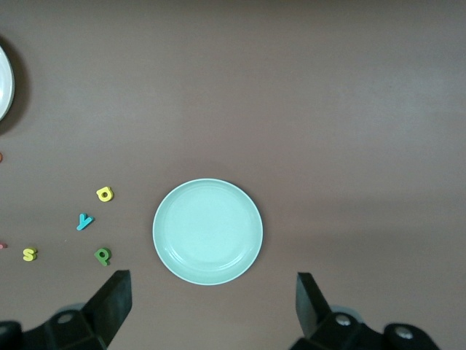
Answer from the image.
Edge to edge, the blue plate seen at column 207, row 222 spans 7.8 inches.
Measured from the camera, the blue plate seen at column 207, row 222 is 20.7 inches away.
